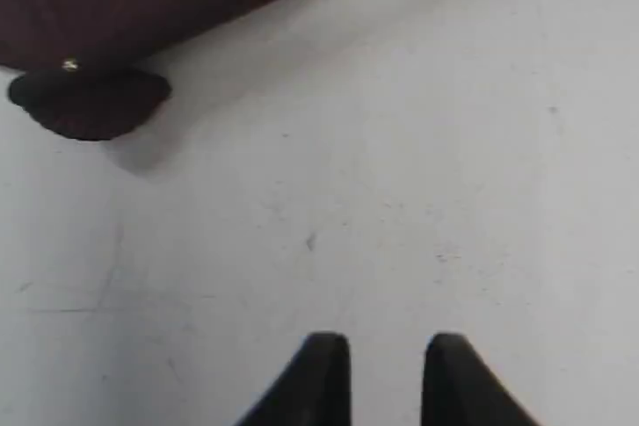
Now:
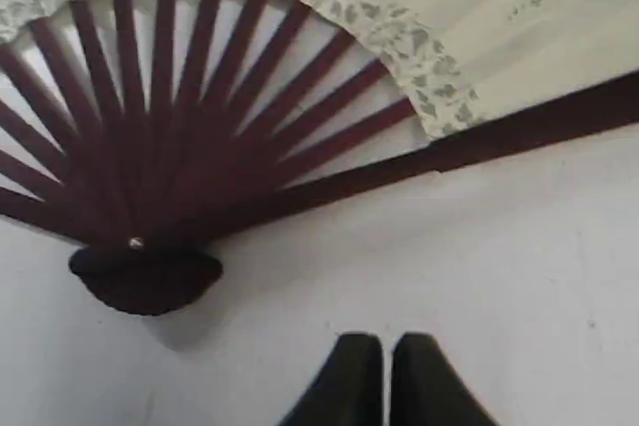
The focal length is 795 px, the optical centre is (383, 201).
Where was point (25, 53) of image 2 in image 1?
out of view
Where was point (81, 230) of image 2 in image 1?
[15, 57]
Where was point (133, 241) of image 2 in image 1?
[67, 63]
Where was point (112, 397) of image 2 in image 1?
[80, 225]
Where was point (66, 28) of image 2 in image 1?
out of view
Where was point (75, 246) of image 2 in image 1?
[12, 74]
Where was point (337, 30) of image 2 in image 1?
out of view
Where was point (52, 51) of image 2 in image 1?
out of view
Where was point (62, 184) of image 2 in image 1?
out of view
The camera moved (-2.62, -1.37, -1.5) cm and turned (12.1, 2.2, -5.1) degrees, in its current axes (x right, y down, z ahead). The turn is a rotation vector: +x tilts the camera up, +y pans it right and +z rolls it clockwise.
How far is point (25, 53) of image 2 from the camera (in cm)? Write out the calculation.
Match in image 1: out of view, so can't triangulate
Estimated depth: about 33.5 cm
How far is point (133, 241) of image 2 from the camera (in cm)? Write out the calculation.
Match in image 1: (67, 63)
Lens distortion: small
Without the rotation = (67, 63) rotated by (-12.1, -2.2, 5.1) degrees = (43, 202)
Parallax in x = 43 - 133 = -90 px
Pixels from centre = 43 - 383 = -340 px
Depth = (focal length * move right - pixels from centre * move ahead) / parallax = (795 * (-2.62) - (-340) * (-1.5)) / (-90) = (-2082.9 - 510) / (-90) = -2592.9 / (-90) = 28.8 cm
